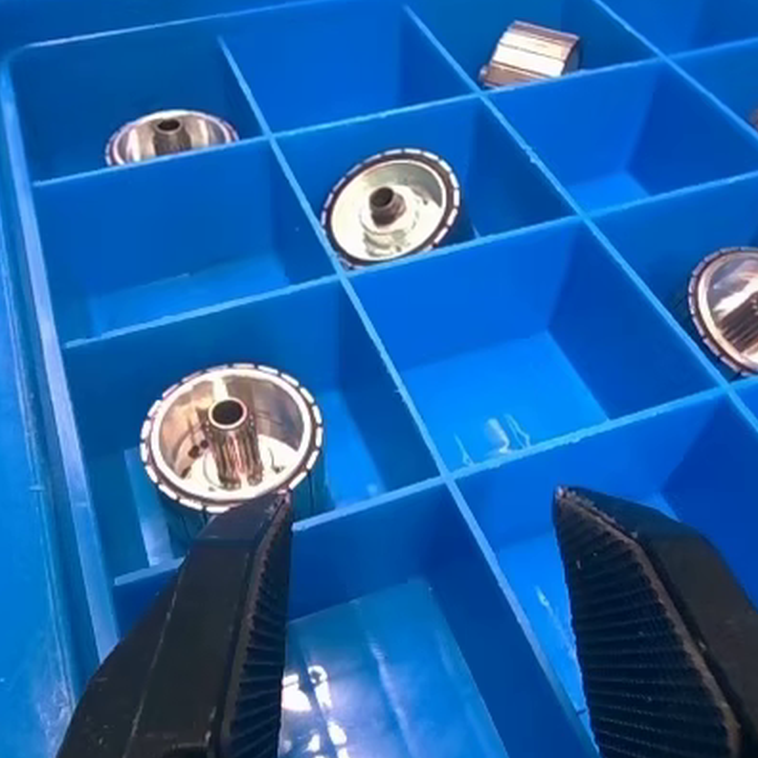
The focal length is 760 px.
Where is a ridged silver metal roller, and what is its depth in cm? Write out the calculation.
Location: (234, 435)
Edges: (144, 468), (323, 427)
Span in pixels = √((323 - 144)² + (468 - 427)²) = 184 px
True span ≈ 3.4 cm
Distance = focal length · true span / span in pixels = 760 · 3.4 / 184 = 14.0 cm
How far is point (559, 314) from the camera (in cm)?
18.5
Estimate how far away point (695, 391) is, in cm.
14.6
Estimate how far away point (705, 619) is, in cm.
6.7
